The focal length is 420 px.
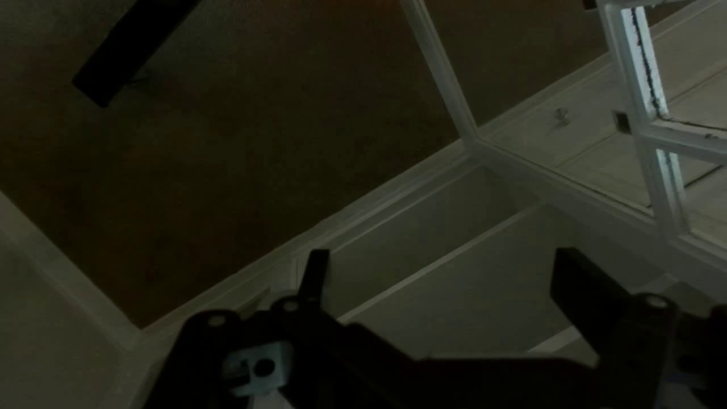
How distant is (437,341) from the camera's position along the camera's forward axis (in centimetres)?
77.2

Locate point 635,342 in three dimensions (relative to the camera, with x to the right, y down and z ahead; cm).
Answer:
(5.9, 3.0, 9.2)

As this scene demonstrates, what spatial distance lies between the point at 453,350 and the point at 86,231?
93.8 centimetres

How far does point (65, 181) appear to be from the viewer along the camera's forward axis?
1009mm

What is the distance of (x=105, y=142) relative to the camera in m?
0.99

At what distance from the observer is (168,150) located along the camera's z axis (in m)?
1.01

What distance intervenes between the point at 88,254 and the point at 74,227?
0.08 meters

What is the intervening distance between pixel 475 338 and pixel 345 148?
54.9 cm

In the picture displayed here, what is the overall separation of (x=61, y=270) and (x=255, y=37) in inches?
30.40

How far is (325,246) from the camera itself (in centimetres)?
99.0

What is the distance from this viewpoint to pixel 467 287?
741mm

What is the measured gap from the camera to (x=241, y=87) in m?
0.98

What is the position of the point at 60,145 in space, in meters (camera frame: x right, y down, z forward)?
(-0.717, -0.146, 0.978)

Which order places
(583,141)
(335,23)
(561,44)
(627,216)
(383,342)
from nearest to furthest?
(383,342) → (627,216) → (583,141) → (335,23) → (561,44)

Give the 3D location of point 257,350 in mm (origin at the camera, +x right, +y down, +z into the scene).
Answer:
(-29, 39, 112)

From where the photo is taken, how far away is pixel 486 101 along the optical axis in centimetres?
106.7

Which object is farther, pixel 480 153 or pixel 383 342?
pixel 480 153

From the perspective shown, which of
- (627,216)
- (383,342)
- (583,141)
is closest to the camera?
(383,342)

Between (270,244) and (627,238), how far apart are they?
0.83 meters

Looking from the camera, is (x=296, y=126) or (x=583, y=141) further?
(x=296, y=126)

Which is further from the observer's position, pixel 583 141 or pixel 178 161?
pixel 178 161

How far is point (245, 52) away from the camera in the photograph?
95.8 cm

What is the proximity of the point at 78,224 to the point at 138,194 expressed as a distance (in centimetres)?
17.5
